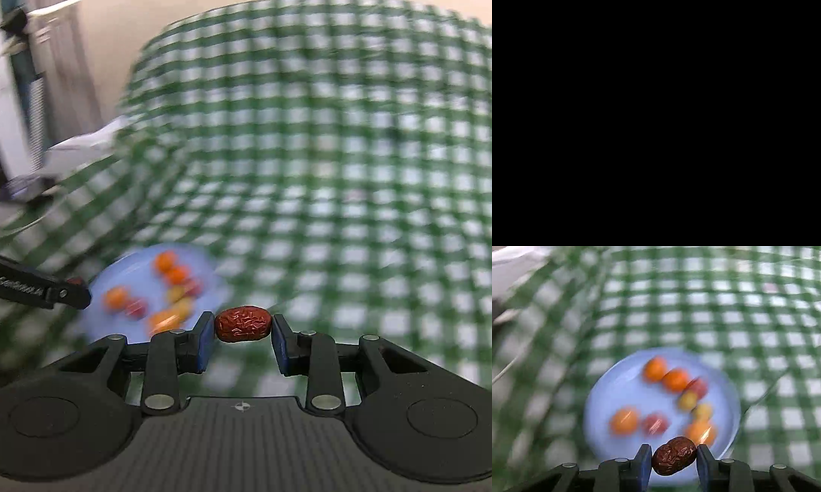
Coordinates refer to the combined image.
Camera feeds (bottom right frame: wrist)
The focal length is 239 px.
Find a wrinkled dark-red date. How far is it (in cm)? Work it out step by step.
Pixel: (674, 455)
Edges: (666, 443), (682, 469)
Size in pixels = √((682 − 666)² + (469 − 443)²) = 31 px
Physical size ≈ 1.9 cm
Depth = focal length × physical size / size in pixels = 239 × 1.9 / 31 = 14.6 cm
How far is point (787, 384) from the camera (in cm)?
36.4
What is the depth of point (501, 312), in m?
0.21
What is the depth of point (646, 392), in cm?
34.3
